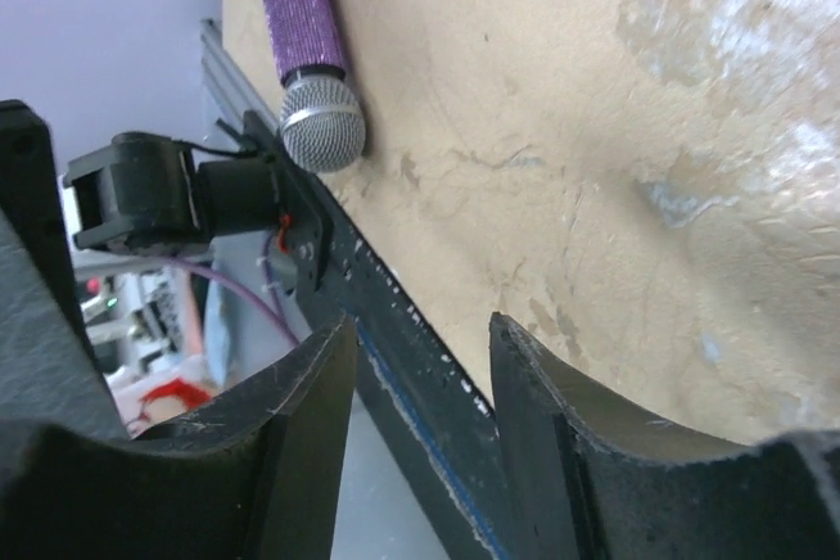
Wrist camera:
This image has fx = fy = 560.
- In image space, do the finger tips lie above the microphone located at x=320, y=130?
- No.
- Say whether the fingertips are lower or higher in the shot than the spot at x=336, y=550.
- Higher.
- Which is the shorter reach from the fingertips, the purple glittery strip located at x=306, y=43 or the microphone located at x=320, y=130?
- The microphone.
